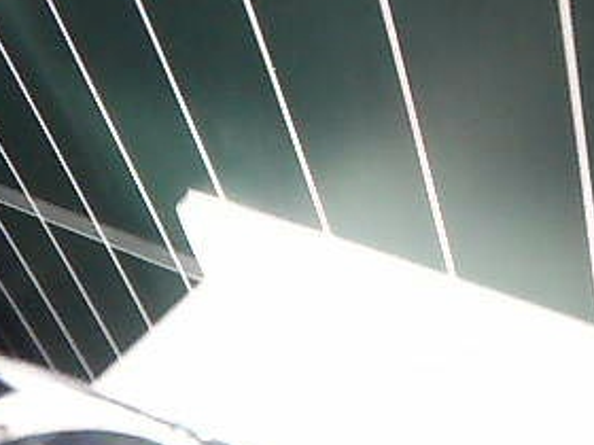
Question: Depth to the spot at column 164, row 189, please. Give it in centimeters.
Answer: About 57cm

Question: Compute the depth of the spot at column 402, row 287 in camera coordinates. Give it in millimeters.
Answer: About 463mm

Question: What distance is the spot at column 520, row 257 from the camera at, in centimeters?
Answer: About 39cm

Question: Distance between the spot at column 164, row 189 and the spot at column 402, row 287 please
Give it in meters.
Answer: About 0.17m

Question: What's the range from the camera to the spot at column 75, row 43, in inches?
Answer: About 21in

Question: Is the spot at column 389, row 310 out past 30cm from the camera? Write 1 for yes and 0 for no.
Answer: 1

